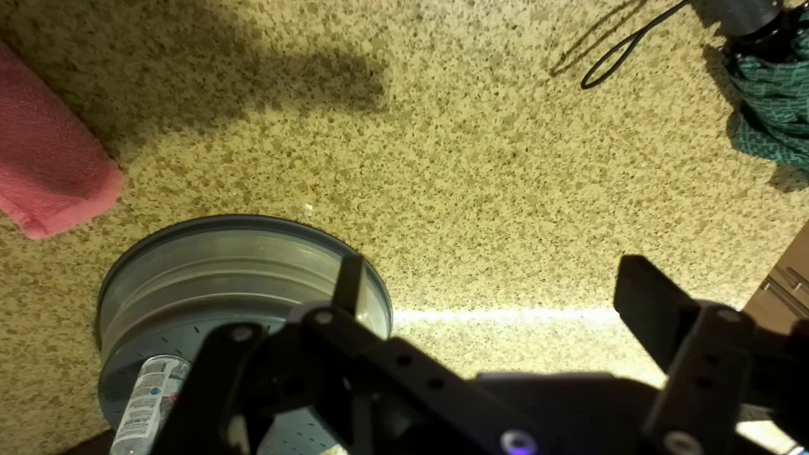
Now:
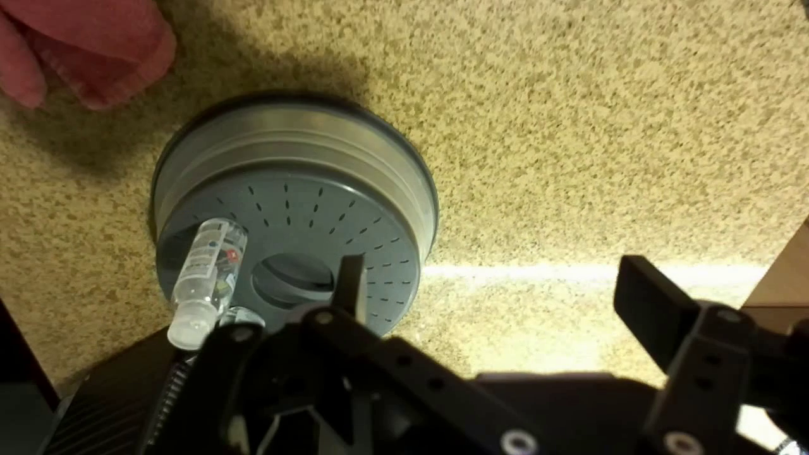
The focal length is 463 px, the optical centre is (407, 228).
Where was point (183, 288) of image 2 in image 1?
[122, 448]
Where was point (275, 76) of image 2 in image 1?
[225, 202]
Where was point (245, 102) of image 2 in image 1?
[195, 228]
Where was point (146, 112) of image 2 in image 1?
[92, 236]
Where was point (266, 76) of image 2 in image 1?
[216, 202]
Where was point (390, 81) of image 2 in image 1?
[342, 205]
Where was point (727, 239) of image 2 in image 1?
hidden
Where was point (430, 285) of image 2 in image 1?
hidden
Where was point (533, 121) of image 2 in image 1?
[482, 235]
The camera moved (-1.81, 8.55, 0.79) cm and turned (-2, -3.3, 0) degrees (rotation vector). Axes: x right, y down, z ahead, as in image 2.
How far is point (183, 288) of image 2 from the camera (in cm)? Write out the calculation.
Same point in image 1: (122, 448)
Lens distortion: small
Corrected for the turn = (122, 448) rotated by (2, 3.3, 0) degrees = (162, 422)
Parallax in y = 422 - 288 = 134 px
Pixels from centre = 422 - 228 = 194 px
Depth = (focal length * move down - pixels from centre * move ahead) / parallax = (463 * 8.55 - 194 * 0.79) / 134 = (3958.65 - 153.26) / 134 = 3805.39 / 134 = 28.4 cm
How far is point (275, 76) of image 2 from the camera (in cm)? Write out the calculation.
Same point in image 1: (225, 202)
Lens distortion: small
Corrected for the turn = (225, 202) rotated by (2, 3.3, 0) degrees = (255, 186)
Parallax in y = 186 - 76 = 110 px
Pixels from centre = 186 - 228 = -42 px
Depth = (focal length * move down - pixels from centre * move ahead) / parallax = (463 * 8.55 - (-42) * 0.79) / 110 = (3958.65 - (-33.18)) / 110 = 3991.83 / 110 = 36.3 cm
